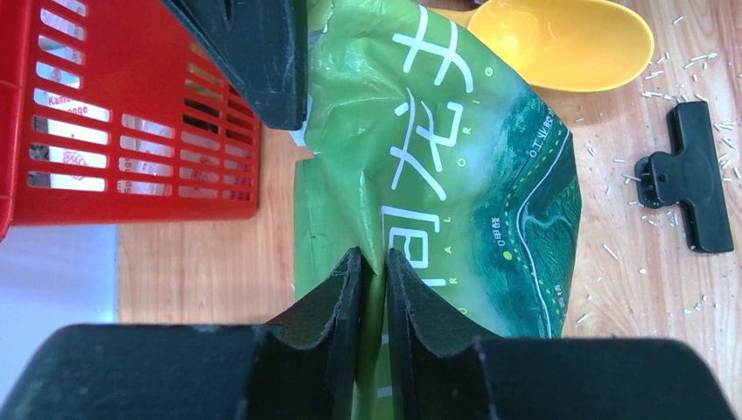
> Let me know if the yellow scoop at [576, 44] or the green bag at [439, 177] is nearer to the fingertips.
green bag
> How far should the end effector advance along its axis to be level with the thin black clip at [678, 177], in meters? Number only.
0.092
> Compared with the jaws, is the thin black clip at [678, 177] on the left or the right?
right
